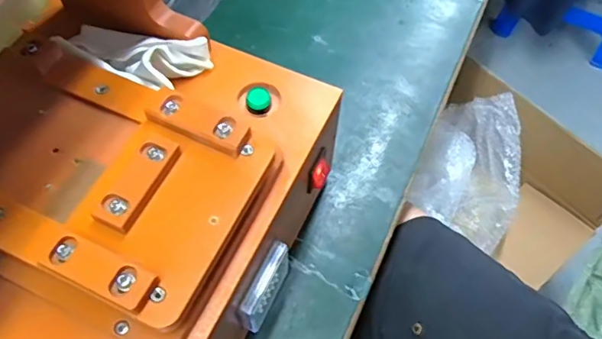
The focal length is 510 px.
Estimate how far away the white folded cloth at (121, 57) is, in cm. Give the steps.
Edges: (49, 38), (210, 54)
Physical size ≈ 10.8 cm
Size in pixels = sqrt((210 - 49)^2 + (54 - 38)^2) = 162 px
Distance from the camera = focal length * physical size / size in pixels = 510 * 10.8 / 162 = 34.0 cm
